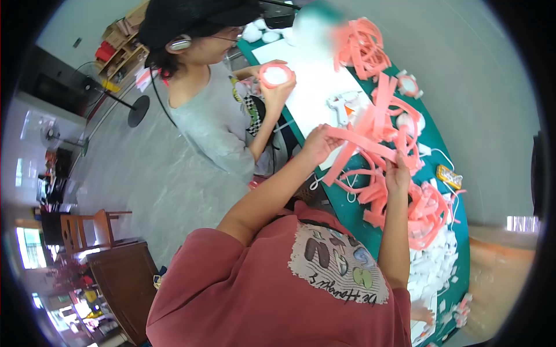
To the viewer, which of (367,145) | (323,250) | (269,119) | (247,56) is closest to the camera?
(323,250)

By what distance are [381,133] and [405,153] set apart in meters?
0.101

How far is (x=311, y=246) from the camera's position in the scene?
22.0cm

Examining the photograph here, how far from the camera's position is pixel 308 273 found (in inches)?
7.20

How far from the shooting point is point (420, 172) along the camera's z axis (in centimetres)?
48.8

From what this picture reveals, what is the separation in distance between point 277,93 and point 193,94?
0.232m

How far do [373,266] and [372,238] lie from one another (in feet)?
1.045

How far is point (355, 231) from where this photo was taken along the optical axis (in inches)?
20.44

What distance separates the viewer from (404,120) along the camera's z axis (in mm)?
494

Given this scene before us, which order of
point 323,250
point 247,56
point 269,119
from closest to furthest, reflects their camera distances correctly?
point 323,250 → point 269,119 → point 247,56

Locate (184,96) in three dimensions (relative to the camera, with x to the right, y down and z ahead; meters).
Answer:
(-0.192, -0.174, 0.319)

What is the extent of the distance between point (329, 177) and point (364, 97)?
339mm

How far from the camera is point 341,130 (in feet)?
1.382

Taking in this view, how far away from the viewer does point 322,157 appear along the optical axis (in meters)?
0.407

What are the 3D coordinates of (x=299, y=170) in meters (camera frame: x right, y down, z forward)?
(0.054, -0.012, 0.373)

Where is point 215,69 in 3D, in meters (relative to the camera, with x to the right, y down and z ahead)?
(-0.155, -0.287, 0.393)

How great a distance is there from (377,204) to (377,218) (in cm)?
4.3

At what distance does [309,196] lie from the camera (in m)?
1.230

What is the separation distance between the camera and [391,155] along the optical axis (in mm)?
383

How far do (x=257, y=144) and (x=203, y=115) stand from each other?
0.214 metres

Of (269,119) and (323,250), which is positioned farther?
(269,119)
